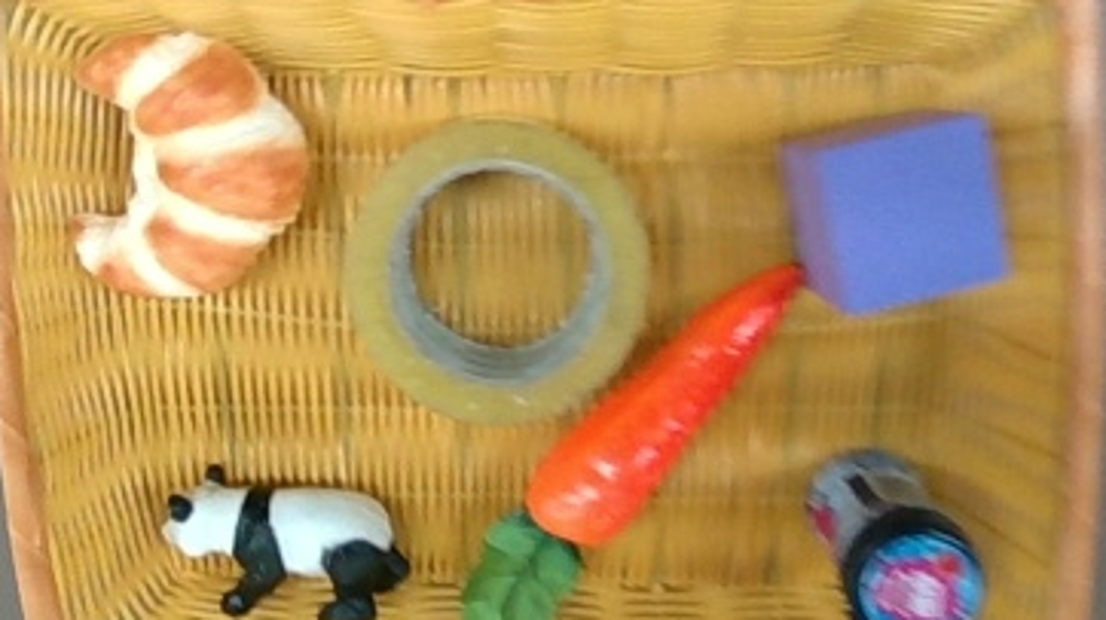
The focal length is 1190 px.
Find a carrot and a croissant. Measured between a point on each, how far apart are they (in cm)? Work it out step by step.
Carrot: pixel (600, 477), depth ≈ 45.6 cm
Croissant: pixel (218, 151), depth ≈ 42.2 cm
Offset across the image ≈ 18.4 cm
Depth offset = 45.6 - 42.2 = 3.4 cm
Distance = sqrt(offset across the image^2 + depth offset^2) = sqrt(18.4^2 + 3.4^2) = 18.7 cm
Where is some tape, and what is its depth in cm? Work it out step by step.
Pixel: (478, 380)
Opposite edges: (346, 271), (649, 271)
Span in pixels = 649 - 346 = 303 px
Real span ≈ 11.0 cm
Distance = focal length * real span / span in pixels = 1190 * 11.0 / 303 = 43.2 cm
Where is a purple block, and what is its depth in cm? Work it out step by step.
Pixel: (899, 209)
Opposite edges: (795, 233), (998, 189)
Span in pixels = sqrt((998 - 795)^2 + (233 - 189)^2) = 208 px
Real span ≈ 7.5 cm
Distance = focal length * real span / span in pixels = 1190 * 7.5 / 208 = 42.9 cm
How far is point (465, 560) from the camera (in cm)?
50.2
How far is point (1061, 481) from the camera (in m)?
0.437
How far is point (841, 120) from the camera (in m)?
0.474
